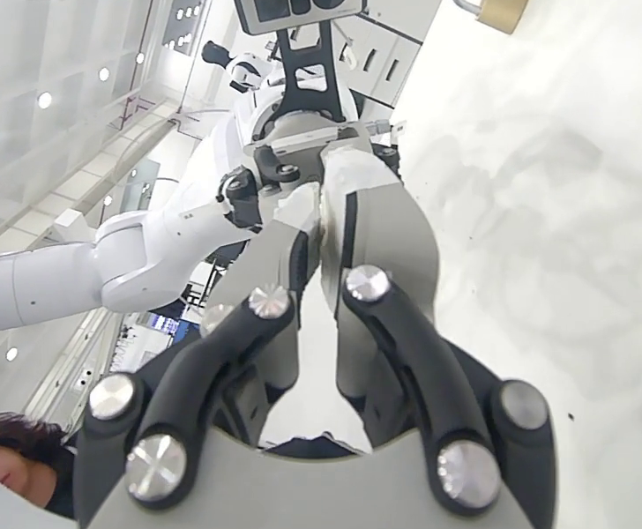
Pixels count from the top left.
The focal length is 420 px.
Can you tell me whether the spot at pixel <449, 436> or the spot at pixel <572, 346> is closer to the camera? Format: JSON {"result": "spot at pixel <449, 436>"}
In this photo, does the spot at pixel <546, 115> lie less than 400 millimeters from the point the shot was taken from? Format: JSON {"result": true}
Is the camera closer to the spot at pixel <15, 176> than to the spot at pixel <504, 151>? Format: JSON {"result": false}
Estimate the true distance between the spot at pixel <572, 346> and the spot at pixel <504, 151>. Give it in mm. Format: JSON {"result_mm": 144}
